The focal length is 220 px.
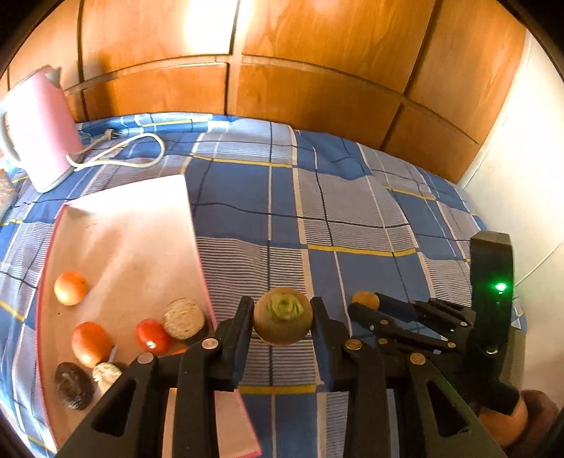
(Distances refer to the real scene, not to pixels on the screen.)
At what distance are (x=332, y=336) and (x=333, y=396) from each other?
0.115 m

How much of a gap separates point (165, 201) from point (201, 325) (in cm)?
17.4

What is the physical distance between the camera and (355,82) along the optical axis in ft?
1.114

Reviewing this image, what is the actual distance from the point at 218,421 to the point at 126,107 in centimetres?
56.9

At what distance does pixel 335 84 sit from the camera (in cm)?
34.7

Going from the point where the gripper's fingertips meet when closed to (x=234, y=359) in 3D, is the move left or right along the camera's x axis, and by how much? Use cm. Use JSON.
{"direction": "left", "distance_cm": 1.7}

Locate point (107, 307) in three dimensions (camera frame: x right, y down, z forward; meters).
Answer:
(-0.165, 0.060, 0.152)

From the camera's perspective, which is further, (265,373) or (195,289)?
(195,289)

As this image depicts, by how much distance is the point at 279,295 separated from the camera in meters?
0.108

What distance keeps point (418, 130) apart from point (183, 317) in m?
0.619

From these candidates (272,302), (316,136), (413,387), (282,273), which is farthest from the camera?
(316,136)

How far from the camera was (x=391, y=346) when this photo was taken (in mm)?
124

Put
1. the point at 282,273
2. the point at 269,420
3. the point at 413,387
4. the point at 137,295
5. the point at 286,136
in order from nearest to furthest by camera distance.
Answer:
the point at 413,387
the point at 269,420
the point at 137,295
the point at 282,273
the point at 286,136

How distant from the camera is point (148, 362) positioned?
0.063 m

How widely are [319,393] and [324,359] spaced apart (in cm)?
10.9

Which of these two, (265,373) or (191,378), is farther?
(265,373)

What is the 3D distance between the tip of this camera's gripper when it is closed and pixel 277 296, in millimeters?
25

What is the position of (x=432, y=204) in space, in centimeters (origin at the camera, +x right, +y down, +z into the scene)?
(32.6, -8.8, 37.5)

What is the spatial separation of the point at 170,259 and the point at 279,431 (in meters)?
0.189

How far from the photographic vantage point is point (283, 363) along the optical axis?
16.3cm

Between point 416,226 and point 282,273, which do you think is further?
point 416,226

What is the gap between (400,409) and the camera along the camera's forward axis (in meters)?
0.054

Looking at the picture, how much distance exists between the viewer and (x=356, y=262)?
0.817ft

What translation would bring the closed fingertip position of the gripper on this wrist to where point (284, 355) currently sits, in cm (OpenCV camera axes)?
(0.4, 5.9, 3.7)

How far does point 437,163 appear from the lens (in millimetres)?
496

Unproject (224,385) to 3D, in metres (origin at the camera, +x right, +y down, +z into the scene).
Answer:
(-0.020, 0.051, 0.065)

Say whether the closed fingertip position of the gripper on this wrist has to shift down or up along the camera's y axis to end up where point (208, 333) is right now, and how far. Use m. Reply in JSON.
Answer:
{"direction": "down", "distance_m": 0.034}
